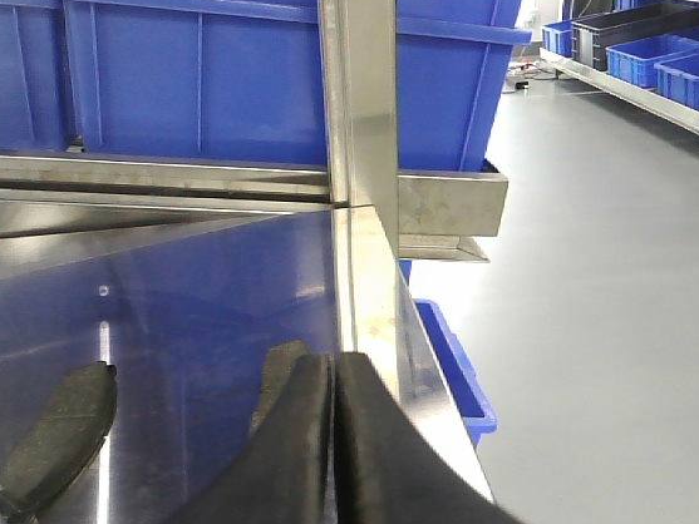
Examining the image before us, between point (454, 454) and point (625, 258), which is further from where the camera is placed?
point (625, 258)

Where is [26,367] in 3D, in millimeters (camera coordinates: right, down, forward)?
(-199, 66, 381)

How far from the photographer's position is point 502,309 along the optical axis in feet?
6.636

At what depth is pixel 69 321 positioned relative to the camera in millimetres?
436

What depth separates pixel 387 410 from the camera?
94mm

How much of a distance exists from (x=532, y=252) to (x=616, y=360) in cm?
63.2

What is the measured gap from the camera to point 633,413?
1.606m

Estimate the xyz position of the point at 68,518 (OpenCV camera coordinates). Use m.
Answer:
(-0.125, 0.114, 0.277)

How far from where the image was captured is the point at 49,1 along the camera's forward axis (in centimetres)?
60.9

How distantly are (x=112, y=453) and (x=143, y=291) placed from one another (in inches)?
7.26

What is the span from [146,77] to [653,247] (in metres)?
2.164

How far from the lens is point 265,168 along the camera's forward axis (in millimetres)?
664

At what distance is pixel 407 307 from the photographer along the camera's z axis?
43.1 cm

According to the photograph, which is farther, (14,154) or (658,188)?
(658,188)

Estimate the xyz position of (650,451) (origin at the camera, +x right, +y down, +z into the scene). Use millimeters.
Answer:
(703, 444, 1489)

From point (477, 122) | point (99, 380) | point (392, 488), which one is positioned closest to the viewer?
point (392, 488)

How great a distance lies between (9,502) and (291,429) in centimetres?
25.8

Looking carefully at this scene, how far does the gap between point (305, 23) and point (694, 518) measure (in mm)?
1296

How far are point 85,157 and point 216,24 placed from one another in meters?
0.194

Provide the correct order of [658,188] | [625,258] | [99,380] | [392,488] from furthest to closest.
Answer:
[658,188] > [625,258] > [99,380] > [392,488]

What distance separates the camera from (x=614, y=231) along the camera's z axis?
2.463 meters

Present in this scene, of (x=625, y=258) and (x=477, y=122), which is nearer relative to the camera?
(x=477, y=122)

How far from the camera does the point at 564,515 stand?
1.336m
